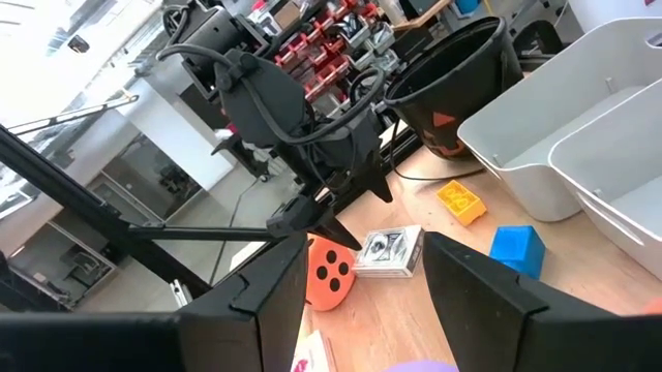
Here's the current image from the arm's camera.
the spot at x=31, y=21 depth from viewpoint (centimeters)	326.4
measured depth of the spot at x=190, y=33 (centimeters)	34.3
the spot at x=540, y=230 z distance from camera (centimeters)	31.9
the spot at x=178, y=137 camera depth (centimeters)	481.1
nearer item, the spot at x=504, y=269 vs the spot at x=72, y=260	spot at x=504, y=269
